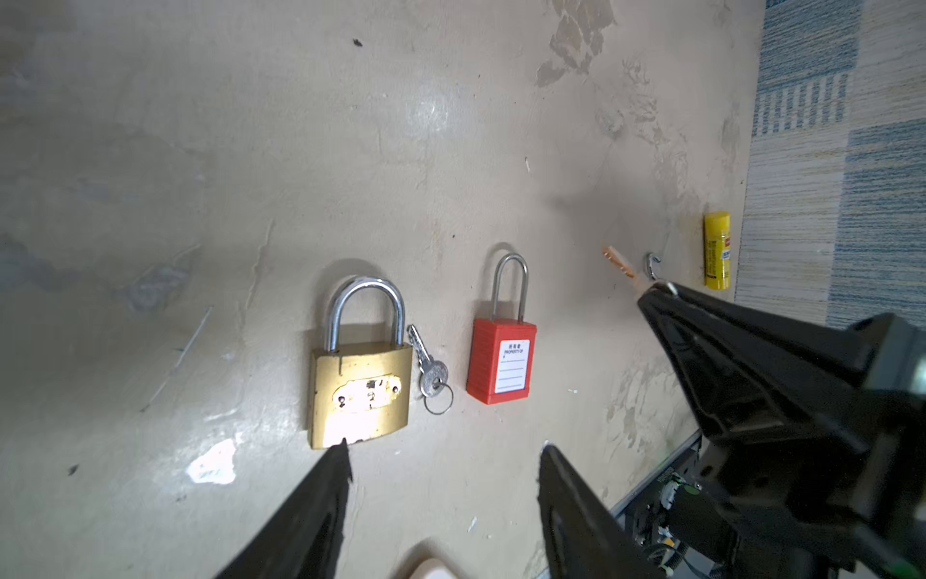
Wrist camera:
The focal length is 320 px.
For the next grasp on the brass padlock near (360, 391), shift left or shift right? left
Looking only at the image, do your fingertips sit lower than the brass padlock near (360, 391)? yes
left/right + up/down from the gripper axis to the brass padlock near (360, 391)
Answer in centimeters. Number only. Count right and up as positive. [-3.6, -2.0]
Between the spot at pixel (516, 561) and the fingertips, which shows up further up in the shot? the fingertips
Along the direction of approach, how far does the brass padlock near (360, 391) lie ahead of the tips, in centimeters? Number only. 4.9
